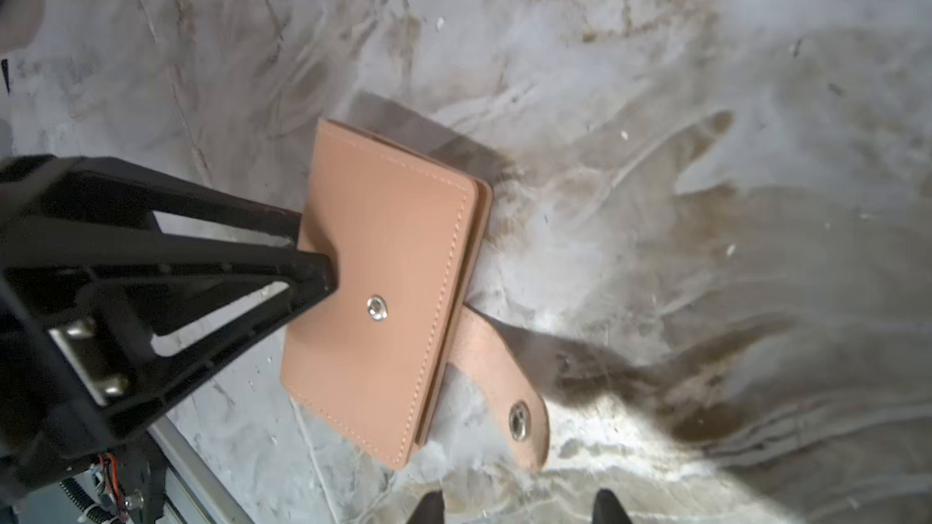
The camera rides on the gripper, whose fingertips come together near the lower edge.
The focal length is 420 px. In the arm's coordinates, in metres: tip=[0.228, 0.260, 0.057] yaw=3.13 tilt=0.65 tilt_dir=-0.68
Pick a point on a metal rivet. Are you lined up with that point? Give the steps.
Metal rivet: at (520, 416)
Spot straight below the gripper: (591, 440)
Error right in the image ~ -0.018 m
Error up in the image ~ 0.008 m
Image right, in the arm's axes = (cos(yaw), sin(yaw)) = (cos(3.13), sin(3.13)) = (-1.000, 0.012)
Image up, in the arm's axes = (-sin(yaw), cos(yaw)) = (-0.012, -1.000)
Move = error right * image right + error up * image up = -0.018 * (-1.000, 0.012) + 0.008 * (-0.012, -1.000) = (0.018, -0.008) m
Target = tip + move = (0.228, 0.260) + (0.018, -0.008) = (0.246, 0.252) m
Distance to move = sqrt(0.018**2 + (-0.008)**2) = 0.01970 m
Lined up (within 0.02 m)? 0.01970 < 0.02, so yes
